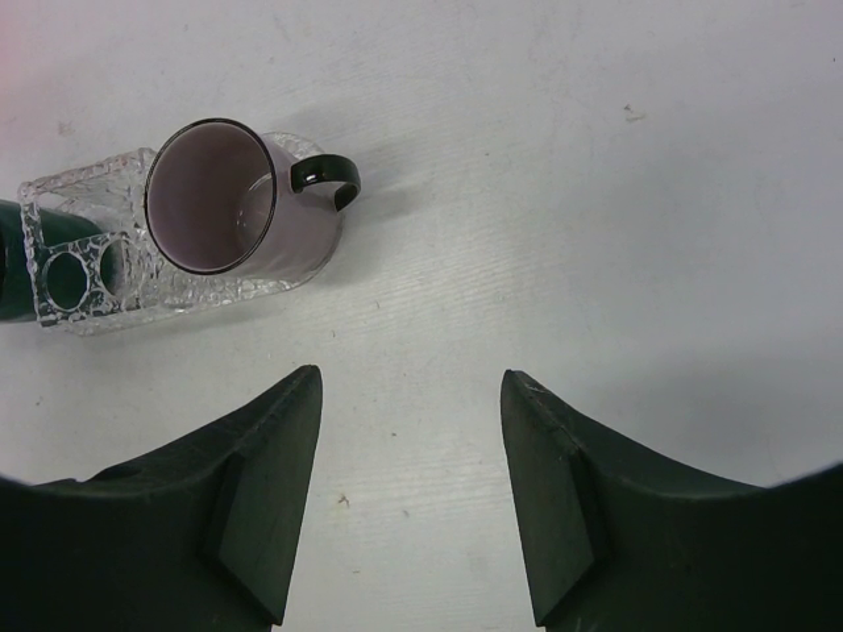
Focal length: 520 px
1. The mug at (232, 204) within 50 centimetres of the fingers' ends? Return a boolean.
true
